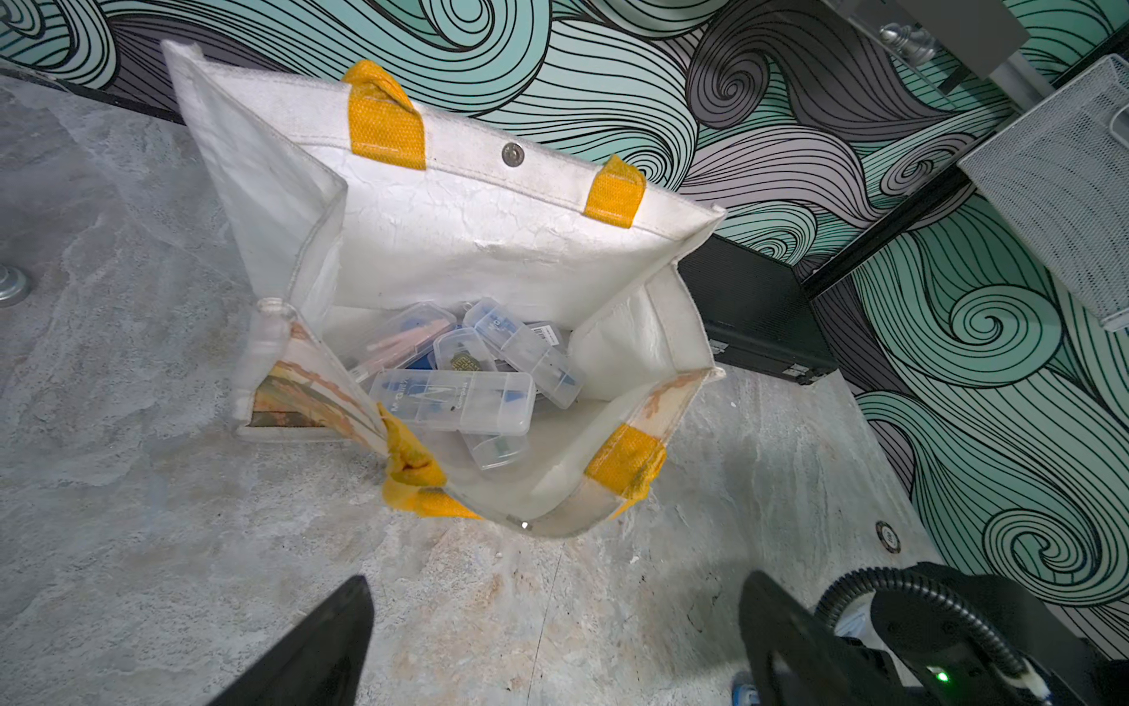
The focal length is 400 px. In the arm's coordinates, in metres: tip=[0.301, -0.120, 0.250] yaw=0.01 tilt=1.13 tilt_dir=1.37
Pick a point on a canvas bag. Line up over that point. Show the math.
Canvas bag: at (490, 232)
Spot straight below the gripper: (419, 637)
Error right in the image: about -0.016 m (as if seen from straight overhead; perspective puts the point's pixel right of the landing spot)
Error up in the image: about 0.206 m
Image right, in the arm's axes = (cos(yaw), sin(yaw)) = (cos(0.01), sin(0.01)) = (1.000, 0.010)
Image up, in the arm's axes = (-sin(yaw), cos(yaw)) = (-0.010, 1.000)
Move = error right * image right + error up * image up = -0.016 * (1.000, 0.010) + 0.206 * (-0.010, 1.000) = (-0.018, 0.206) m
New position = tip + move = (0.301, -0.120) + (-0.018, 0.206) = (0.283, 0.086) m
Length of the move = sqrt((-0.018)^2 + 0.206^2) = 0.207 m
Lined up before the move (within 0.02 m)? 0.207 >= 0.02, so no
